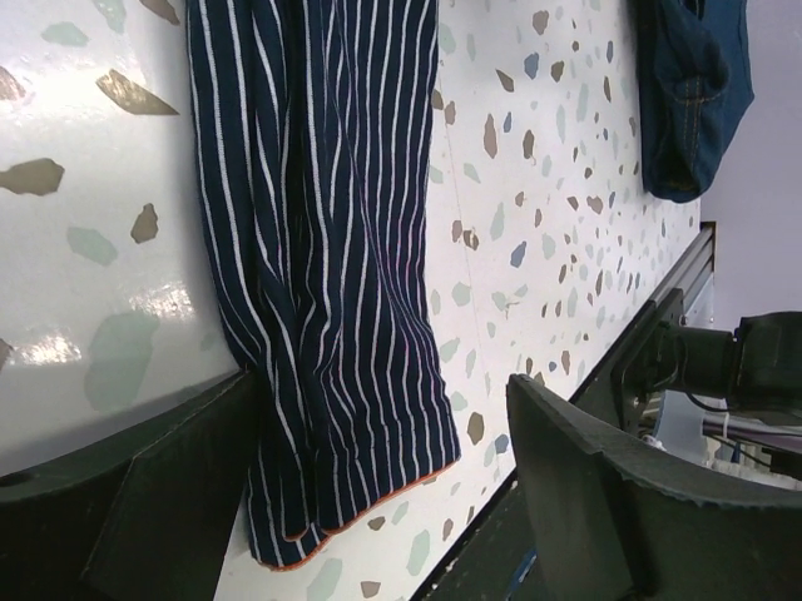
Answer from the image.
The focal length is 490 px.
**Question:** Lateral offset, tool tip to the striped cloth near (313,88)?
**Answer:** 18 millimeters to the left

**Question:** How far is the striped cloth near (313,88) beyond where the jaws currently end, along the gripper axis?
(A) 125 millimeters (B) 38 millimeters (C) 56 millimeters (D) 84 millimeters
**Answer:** (C)

